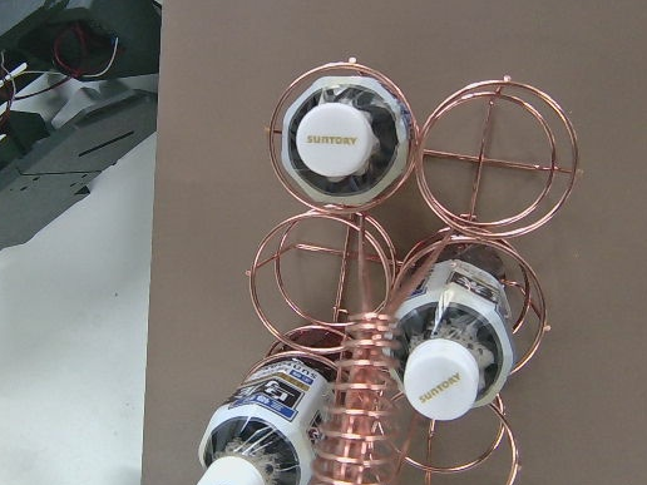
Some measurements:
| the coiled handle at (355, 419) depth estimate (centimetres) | 26.4 |
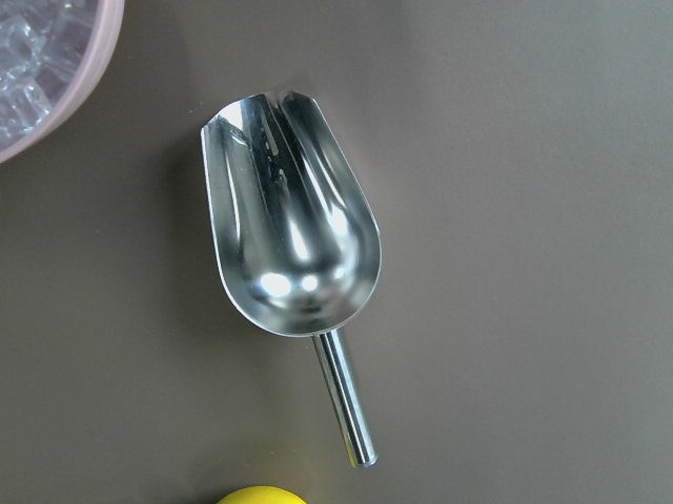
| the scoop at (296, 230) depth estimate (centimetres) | 30.1 |
